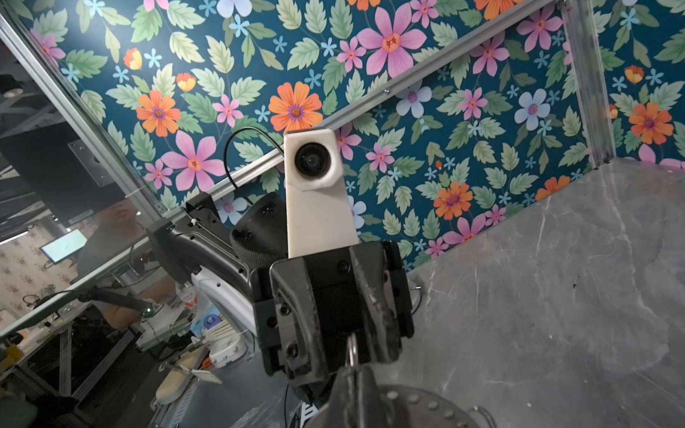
How far is the spot at (512, 124) from me, looking through this camera, in centimetres? Answer in a sentence.
=> The depth is 69.5 centimeters.
How far is the spot at (379, 222) from me, looking through this camera, in centimetres? Answer in a sentence.
=> The depth is 75.6 centimeters.
How far is the spot at (367, 404) from me, looking through this camera, in centimetres? Answer in a sentence.
=> The depth is 7.4 centimeters.
How far is the spot at (601, 414) from me, looking through this camera, in centimetres? Answer in a sentence.
=> The depth is 31.5 centimeters.
How far is the spot at (373, 89) from me, looking through this camera, in centimetres? Answer in a sentence.
=> The depth is 65.3 centimeters.
